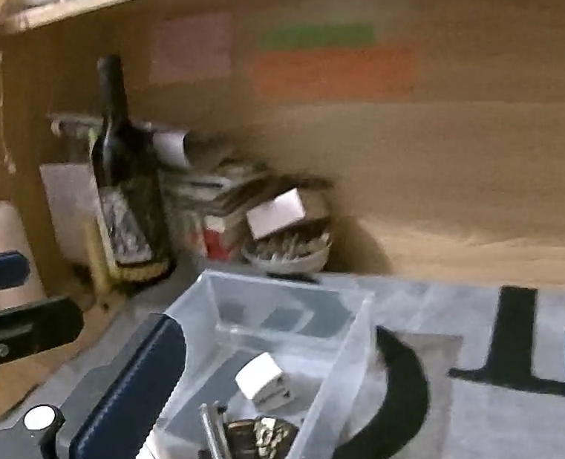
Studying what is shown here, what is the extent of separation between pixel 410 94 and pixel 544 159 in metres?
0.163

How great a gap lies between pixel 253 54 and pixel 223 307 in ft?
1.005

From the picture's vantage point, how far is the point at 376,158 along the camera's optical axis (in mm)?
515

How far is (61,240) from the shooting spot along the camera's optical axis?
590 millimetres

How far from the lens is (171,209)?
1.738ft

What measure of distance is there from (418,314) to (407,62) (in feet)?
0.872

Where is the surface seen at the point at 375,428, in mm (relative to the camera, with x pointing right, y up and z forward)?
(65, -152, 321)

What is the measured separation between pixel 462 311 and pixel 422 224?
5.02 inches

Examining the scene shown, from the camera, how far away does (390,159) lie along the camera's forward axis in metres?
0.508

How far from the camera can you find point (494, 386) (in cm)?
33.2

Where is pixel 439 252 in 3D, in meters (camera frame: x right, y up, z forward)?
(0.186, -0.029, 0.521)

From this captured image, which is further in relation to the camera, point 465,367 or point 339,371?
point 465,367

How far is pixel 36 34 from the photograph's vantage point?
505 millimetres

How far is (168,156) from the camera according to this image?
0.503 m

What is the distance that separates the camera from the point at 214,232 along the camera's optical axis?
0.527 metres

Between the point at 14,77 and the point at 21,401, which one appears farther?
the point at 14,77

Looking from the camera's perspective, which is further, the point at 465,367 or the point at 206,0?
the point at 206,0
